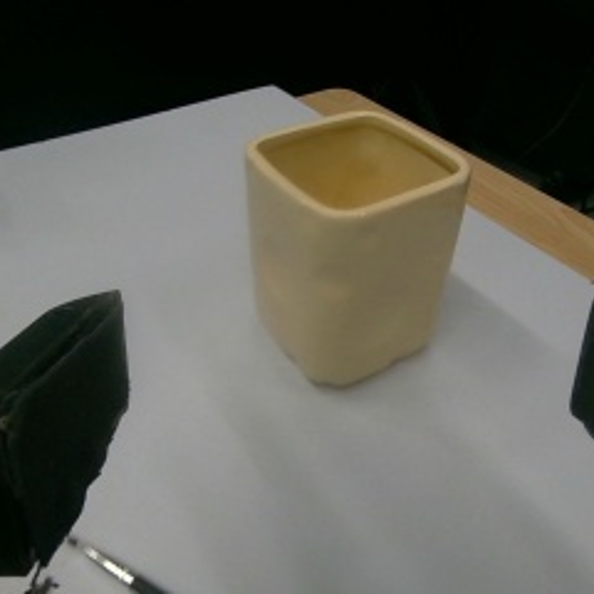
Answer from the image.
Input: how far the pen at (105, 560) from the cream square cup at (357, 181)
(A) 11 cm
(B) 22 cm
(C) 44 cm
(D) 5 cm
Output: (B)
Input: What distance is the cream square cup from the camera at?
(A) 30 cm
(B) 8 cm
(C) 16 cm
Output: (A)
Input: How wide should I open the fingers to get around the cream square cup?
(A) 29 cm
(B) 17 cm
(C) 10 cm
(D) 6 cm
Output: (C)
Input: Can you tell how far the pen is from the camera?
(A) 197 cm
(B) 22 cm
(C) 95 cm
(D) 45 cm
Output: (B)
